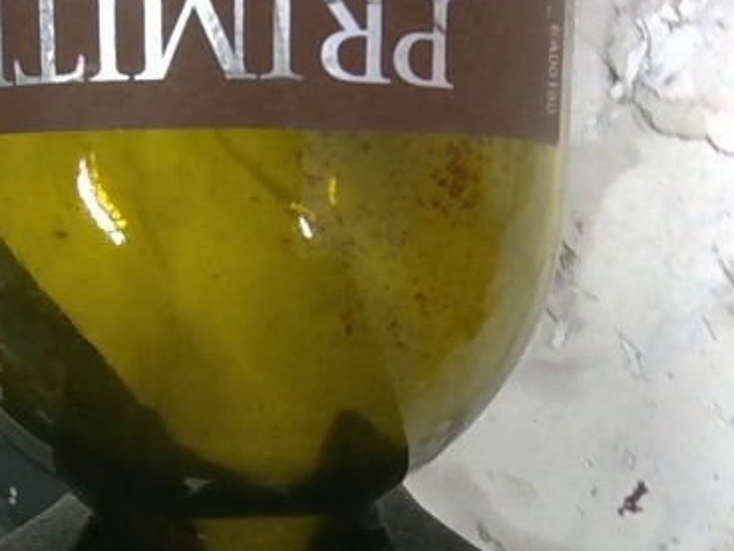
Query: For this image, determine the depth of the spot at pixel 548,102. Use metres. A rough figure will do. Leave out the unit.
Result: 0.10
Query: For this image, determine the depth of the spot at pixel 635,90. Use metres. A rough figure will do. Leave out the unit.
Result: 0.19
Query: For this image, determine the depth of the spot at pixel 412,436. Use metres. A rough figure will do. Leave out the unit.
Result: 0.10
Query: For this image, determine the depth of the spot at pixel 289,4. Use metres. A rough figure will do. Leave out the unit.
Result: 0.08
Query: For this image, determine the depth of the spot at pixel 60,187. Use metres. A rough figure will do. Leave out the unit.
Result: 0.08
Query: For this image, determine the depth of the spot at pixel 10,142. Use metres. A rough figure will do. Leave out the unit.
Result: 0.08
